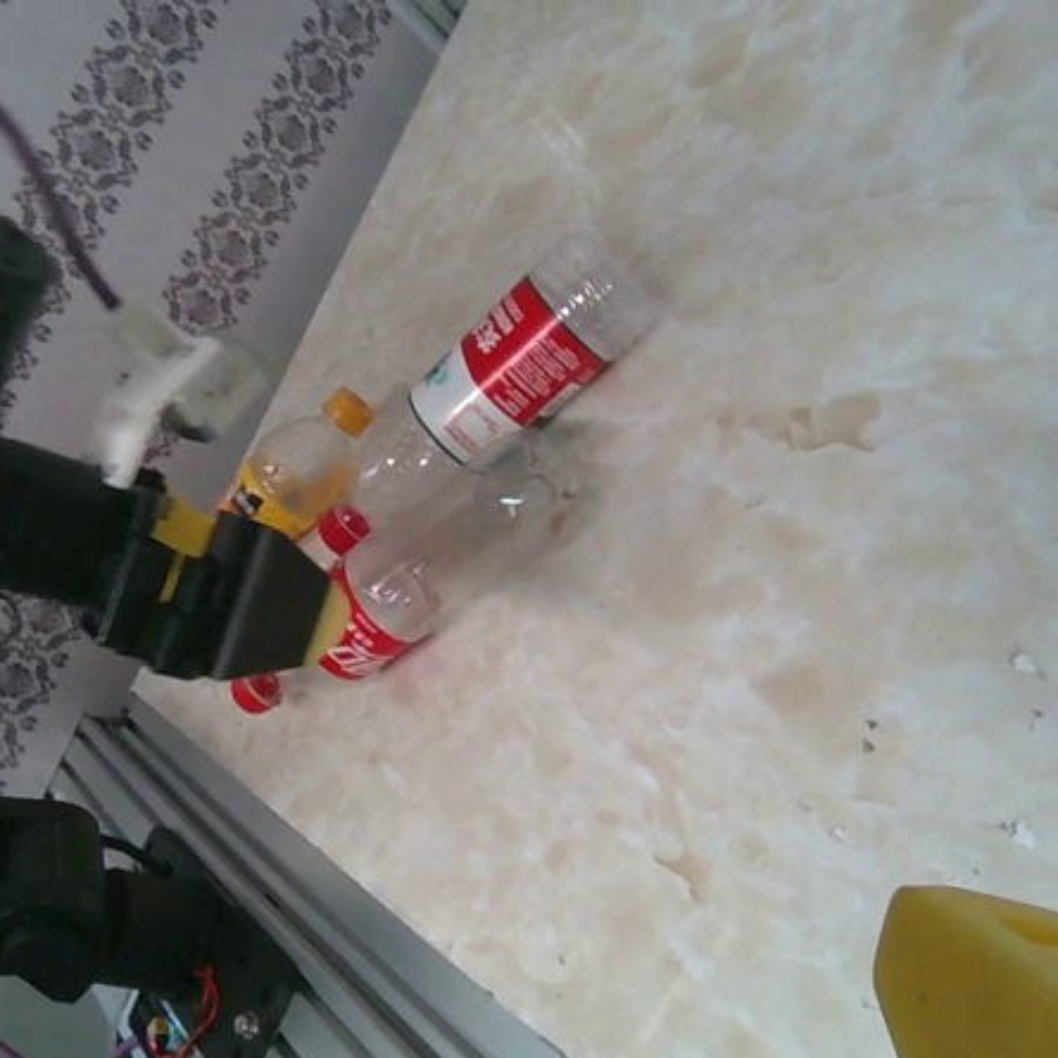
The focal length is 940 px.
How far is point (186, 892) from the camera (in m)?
0.535
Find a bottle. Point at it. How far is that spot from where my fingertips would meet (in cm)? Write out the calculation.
Where the fingertips would meet: pixel (420, 934), depth ≈ 9.3 cm
Bottle: pixel (581, 307), depth ≈ 46.2 cm
Forward = object depth - fingertip depth = 46.2 - 9.3 = 36.9 cm
Right of the fingertips ≈ 8.2 cm
Down from the fingertips ≈ -17.0 cm
Straight-line distance = √(forward² + right² + down²) = √(36.9² + 8.2² + (-17.0)²) = 41.4 cm
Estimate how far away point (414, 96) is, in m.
0.894
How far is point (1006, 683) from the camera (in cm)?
29.8
